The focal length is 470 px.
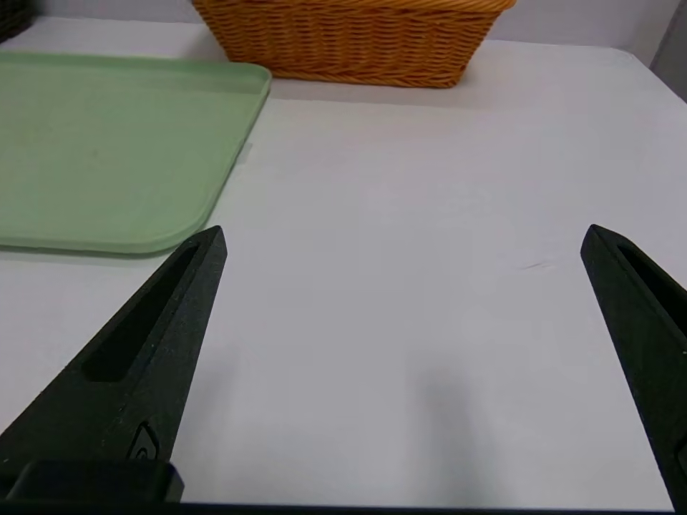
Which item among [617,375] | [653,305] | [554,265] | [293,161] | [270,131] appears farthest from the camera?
[270,131]

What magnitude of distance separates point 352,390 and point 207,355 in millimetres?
69

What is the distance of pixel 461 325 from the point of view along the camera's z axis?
0.228 meters

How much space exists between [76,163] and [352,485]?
0.937 ft

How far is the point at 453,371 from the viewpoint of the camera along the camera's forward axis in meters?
0.209

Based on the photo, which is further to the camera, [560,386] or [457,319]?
[457,319]

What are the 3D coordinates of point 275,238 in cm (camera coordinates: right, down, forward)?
(-3.9, -1.1, 27.4)

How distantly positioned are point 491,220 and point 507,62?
0.919 ft

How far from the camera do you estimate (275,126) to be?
0.371m

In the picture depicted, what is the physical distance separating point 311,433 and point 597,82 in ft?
1.495

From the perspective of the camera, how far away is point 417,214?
29.2 centimetres

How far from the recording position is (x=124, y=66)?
0.443 metres

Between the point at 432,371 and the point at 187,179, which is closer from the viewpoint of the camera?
the point at 432,371

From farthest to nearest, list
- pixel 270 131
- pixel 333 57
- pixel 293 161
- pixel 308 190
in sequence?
pixel 333 57 > pixel 270 131 > pixel 293 161 > pixel 308 190

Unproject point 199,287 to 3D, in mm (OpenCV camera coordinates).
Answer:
(-31, 6, 101)

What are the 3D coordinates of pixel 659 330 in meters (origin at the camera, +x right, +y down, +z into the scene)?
(0.058, 0.013, 0.082)

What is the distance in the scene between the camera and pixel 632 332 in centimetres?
9.2

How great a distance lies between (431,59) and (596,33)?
27.1 centimetres

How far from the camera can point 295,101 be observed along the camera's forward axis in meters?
0.406

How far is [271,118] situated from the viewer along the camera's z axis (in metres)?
0.382

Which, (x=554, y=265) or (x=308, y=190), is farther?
(x=308, y=190)

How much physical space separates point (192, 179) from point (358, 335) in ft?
0.545

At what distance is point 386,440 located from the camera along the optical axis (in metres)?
0.185
